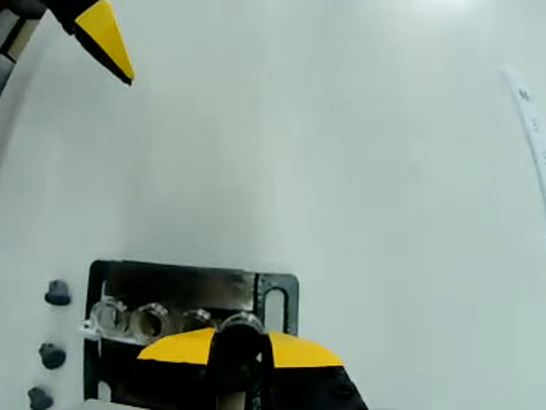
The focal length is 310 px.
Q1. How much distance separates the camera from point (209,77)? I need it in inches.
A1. 9.5

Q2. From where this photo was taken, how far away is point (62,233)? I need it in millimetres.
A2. 191

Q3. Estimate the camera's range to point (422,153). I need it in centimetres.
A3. 24.1

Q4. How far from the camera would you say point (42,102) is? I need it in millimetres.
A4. 220

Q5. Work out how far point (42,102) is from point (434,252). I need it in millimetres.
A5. 357

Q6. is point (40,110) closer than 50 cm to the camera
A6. Yes

